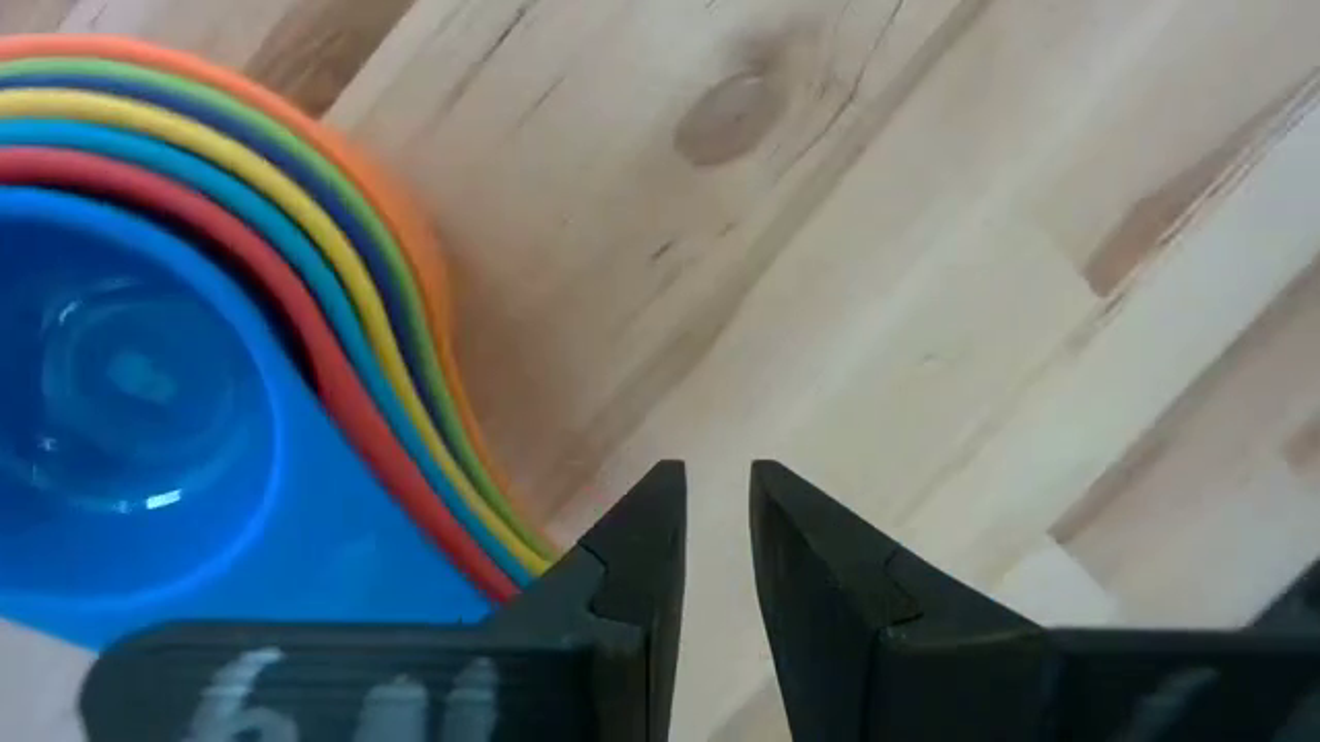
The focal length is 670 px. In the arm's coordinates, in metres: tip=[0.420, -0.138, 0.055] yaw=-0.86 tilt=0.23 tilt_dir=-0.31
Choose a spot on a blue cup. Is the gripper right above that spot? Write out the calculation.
Blue cup: pixel (199, 508)
Going straight down, the gripper lands at: (656, 396)
Gap right in the image ~ -0.078 m
Gap up in the image ~ 0.005 m, ignoring height (the point only appears below the landing spot because of the viewpoint)
Image right, in the arm's axes = (cos(yaw), sin(yaw)) = (cos(-0.86), sin(-0.86)) = (0.652, -0.758)
Image up, in the arm's axes = (-sin(yaw), cos(yaw)) = (0.758, 0.652)
Move = gap right * image right + gap up * image up = -0.078 * (0.652, -0.758) + 0.005 * (0.758, 0.652) = (-0.047, 0.062) m
New position = tip + move = (0.420, -0.138) + (-0.047, 0.062) = (0.373, -0.076) m
Distance to move = sqrt((-0.047)**2 + 0.062**2) = 0.078 m
Lined up (within 0.02 m)? 0.078 >= 0.02, so no
